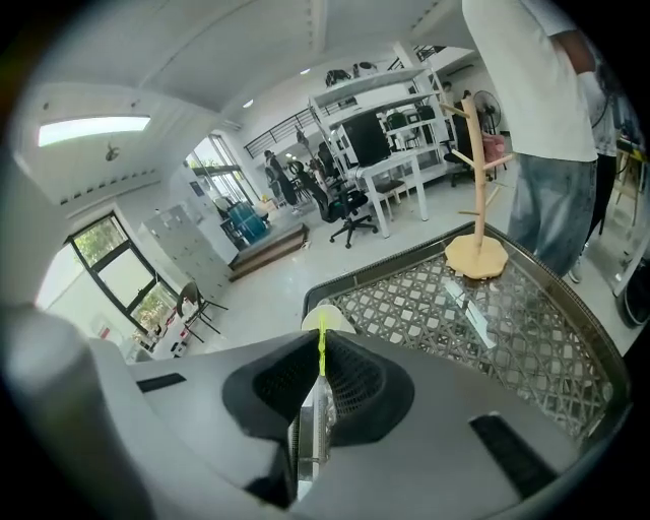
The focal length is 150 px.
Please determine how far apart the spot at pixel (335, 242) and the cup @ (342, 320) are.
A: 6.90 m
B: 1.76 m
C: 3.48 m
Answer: B
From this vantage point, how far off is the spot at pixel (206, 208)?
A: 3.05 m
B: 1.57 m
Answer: A
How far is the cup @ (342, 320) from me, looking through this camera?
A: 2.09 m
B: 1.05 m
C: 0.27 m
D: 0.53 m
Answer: C
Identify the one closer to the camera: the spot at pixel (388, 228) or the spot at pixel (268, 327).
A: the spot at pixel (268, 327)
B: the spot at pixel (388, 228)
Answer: A
